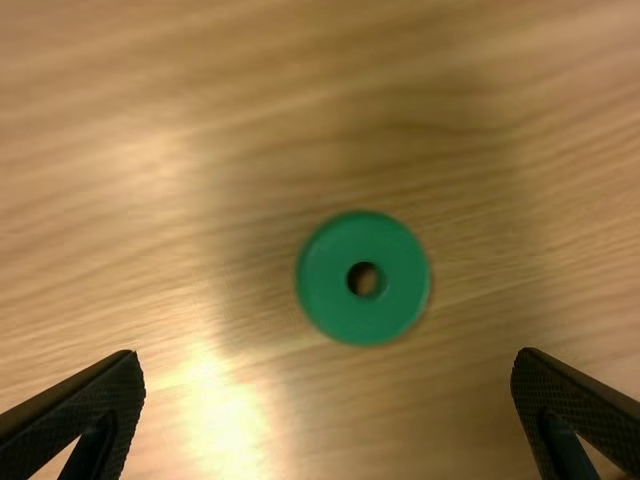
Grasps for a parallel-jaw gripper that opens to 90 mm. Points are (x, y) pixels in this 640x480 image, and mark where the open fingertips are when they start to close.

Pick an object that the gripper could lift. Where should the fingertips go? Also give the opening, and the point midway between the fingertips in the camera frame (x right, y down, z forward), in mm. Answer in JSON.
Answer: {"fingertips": [[314, 353], [401, 199]], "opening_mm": 78, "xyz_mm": [15, 17, 173]}

